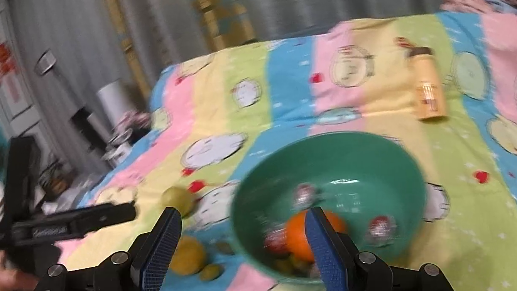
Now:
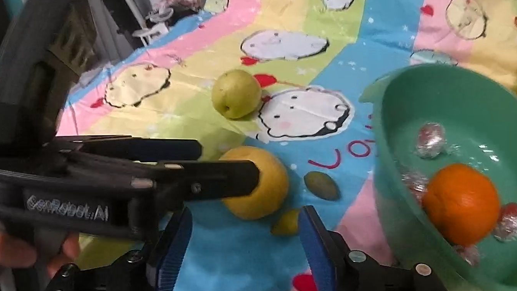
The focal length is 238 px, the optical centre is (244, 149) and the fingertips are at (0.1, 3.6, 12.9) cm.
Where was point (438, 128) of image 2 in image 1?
[306, 186]
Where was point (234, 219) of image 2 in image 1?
[179, 277]
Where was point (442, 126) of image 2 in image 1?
[311, 182]
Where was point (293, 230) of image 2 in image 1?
[212, 277]
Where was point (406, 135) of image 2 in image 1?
[286, 199]
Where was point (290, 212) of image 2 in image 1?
[210, 267]
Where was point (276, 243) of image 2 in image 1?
[204, 285]
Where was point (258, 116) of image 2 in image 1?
[192, 214]
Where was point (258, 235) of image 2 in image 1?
[193, 283]
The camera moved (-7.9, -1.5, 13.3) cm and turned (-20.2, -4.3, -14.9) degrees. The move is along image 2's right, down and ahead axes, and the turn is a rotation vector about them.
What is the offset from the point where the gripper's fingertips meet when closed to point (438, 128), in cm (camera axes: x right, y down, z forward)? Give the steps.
In image 1: (306, 186)
Lens distortion: too large to triangulate
Estimated depth ≈ 17.1 cm
Right of the camera ≈ 18.7 cm
Down from the camera ≈ -2.0 cm
Offset = (right, down, depth) − fingertips = (18.7, -2.0, 17.1) − (0.1, 3.6, 12.9) = (18.6, -5.6, 4.2) cm
Between the fingers? no
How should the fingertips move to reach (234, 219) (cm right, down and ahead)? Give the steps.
In image 1: (179, 277)
Lens distortion: too large to triangulate
Estimated depth ≈ 18.1 cm
Right of the camera ≈ -0.7 cm
Down from the camera ≈ 5.5 cm
Offset = (right, down, depth) − fingertips = (-0.7, 5.5, 18.1) − (0.1, 3.6, 12.9) = (-0.8, 1.9, 5.2) cm
Between the fingers? no
